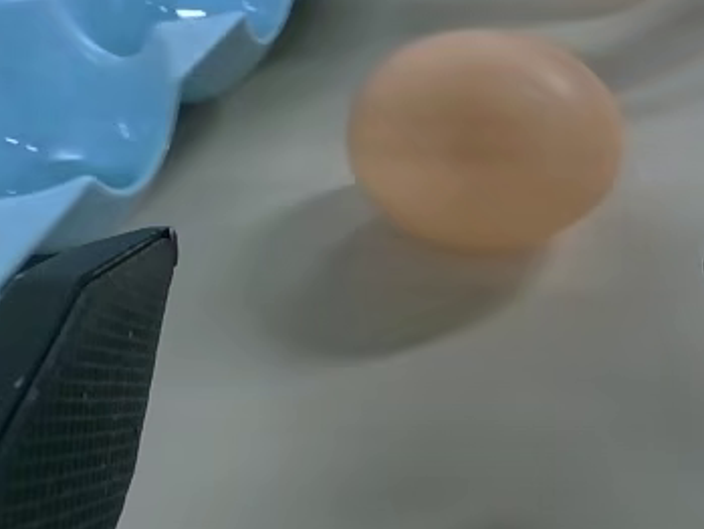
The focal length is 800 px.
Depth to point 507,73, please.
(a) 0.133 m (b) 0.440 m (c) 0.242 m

a

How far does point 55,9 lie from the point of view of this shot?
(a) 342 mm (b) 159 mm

b

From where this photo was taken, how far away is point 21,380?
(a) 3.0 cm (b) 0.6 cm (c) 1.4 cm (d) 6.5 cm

d

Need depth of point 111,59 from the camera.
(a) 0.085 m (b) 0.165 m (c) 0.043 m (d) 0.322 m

b

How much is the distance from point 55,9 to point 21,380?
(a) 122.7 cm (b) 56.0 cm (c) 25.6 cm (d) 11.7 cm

d

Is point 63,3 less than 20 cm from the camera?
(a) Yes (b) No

a

